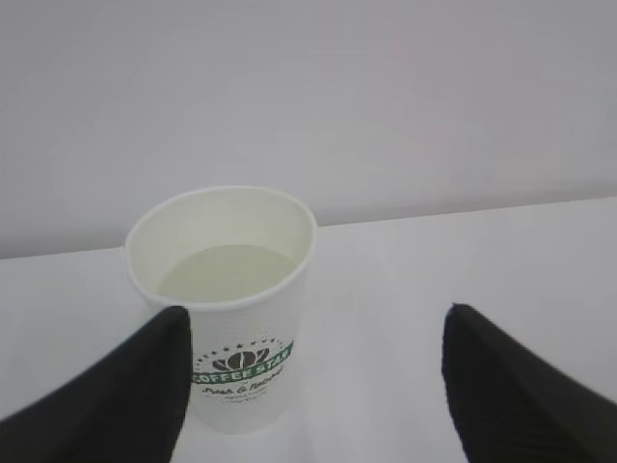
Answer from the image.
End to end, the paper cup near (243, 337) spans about 12.3 cm.
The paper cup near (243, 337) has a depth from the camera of 20.4 cm.
